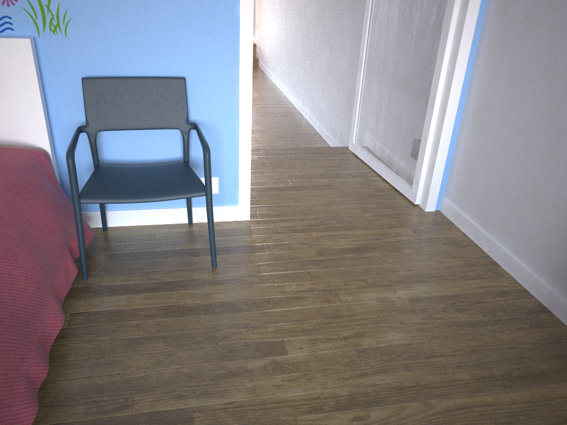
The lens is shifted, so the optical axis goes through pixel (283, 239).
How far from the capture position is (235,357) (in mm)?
1532

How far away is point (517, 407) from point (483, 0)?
167 cm

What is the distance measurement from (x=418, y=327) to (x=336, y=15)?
3.15 metres

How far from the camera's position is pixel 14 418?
3.67 ft

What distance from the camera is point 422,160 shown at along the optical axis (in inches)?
98.4

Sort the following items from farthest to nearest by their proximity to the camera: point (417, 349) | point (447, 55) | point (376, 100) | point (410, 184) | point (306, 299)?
point (376, 100), point (410, 184), point (447, 55), point (306, 299), point (417, 349)

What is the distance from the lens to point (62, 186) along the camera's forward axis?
2.12 meters

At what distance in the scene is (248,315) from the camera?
5.64 feet

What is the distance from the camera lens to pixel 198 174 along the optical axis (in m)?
2.22

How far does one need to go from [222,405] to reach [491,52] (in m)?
1.81

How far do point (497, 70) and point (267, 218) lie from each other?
47.4 inches

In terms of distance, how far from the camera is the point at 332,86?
13.9 ft

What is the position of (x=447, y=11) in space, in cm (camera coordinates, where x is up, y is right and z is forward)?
(102, 73, 220)

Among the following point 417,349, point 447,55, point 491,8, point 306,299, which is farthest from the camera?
point 447,55

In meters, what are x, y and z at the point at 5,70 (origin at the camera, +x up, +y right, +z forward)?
(0.62, -1.01, 1.79)

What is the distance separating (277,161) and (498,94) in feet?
4.62

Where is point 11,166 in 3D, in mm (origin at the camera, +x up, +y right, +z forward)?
(250, -937, 1687)

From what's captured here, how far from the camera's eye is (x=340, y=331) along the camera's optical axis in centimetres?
167

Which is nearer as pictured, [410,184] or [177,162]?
[177,162]

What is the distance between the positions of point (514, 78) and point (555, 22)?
262 mm

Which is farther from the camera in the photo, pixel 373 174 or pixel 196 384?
pixel 373 174

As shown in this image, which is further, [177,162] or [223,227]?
[223,227]

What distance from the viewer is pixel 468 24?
213 centimetres
